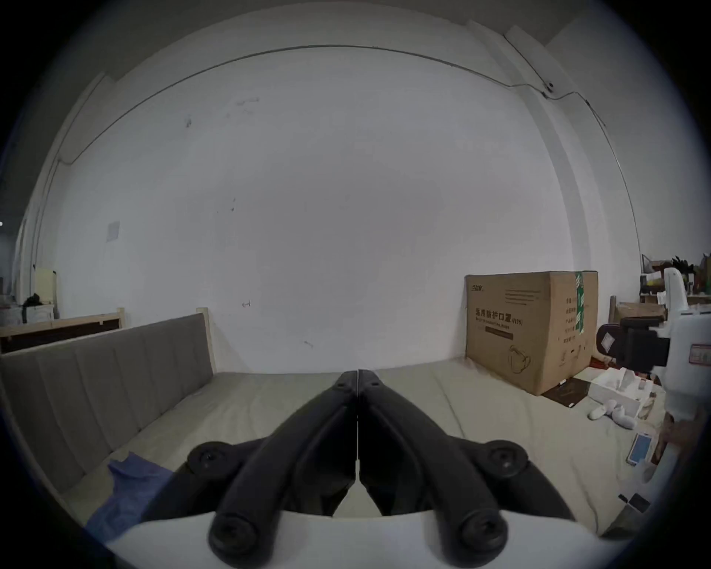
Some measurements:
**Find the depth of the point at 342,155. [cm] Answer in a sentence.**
The point at 342,155 has a depth from the camera of 107.6 cm.

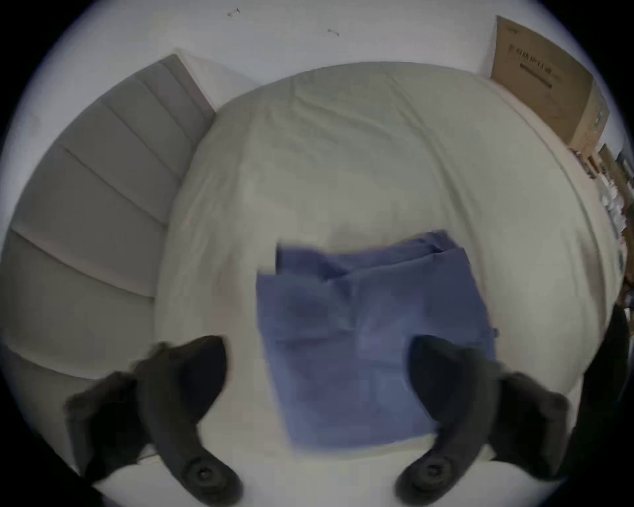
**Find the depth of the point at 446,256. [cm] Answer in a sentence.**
The point at 446,256 has a depth from the camera of 17.1 cm.

